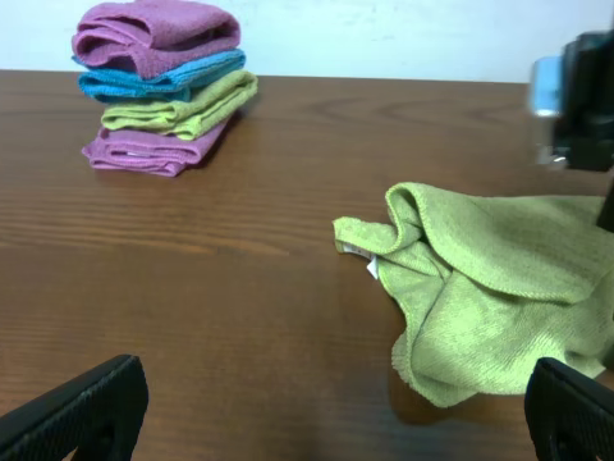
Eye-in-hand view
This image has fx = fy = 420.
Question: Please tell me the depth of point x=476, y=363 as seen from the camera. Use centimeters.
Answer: 23.1 cm

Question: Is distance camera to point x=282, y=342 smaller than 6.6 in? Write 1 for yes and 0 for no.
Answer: 0

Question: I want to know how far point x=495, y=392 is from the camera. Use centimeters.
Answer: 22.7 cm

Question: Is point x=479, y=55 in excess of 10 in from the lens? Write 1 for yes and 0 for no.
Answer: 1

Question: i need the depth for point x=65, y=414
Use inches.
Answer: 2.8 in

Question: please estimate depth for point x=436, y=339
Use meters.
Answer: 0.245 m

